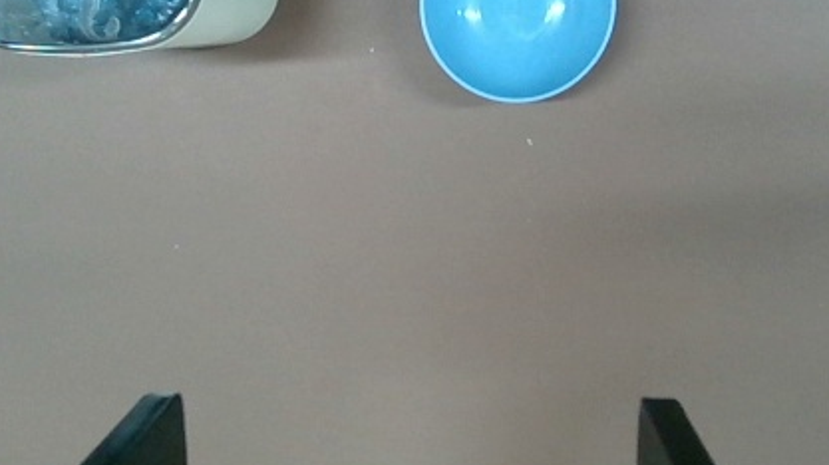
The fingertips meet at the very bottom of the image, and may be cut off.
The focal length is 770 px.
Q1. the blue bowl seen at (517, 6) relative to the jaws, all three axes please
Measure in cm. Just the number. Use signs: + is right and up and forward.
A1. [+5.2, +13.4, +41.6]

